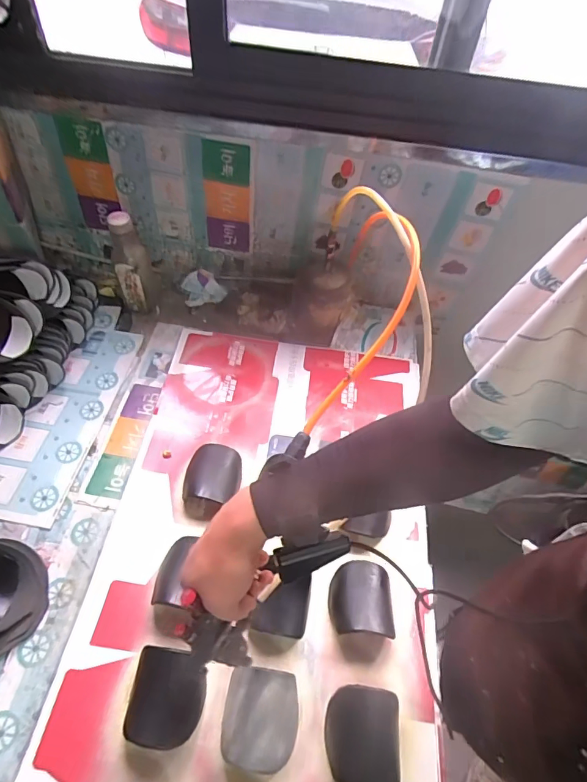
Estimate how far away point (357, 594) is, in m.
0.56
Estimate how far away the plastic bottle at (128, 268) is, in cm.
84.7
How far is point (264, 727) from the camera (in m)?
0.48
